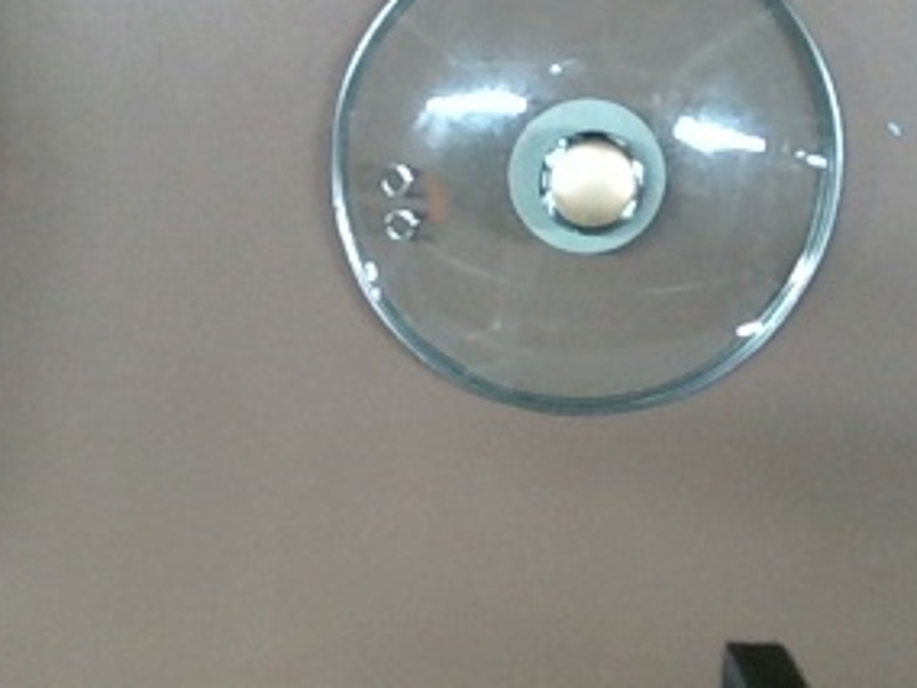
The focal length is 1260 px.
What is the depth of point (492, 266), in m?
0.609
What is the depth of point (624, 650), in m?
0.638
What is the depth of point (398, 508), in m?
0.630
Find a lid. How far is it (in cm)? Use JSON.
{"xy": [586, 156], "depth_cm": 54.0}
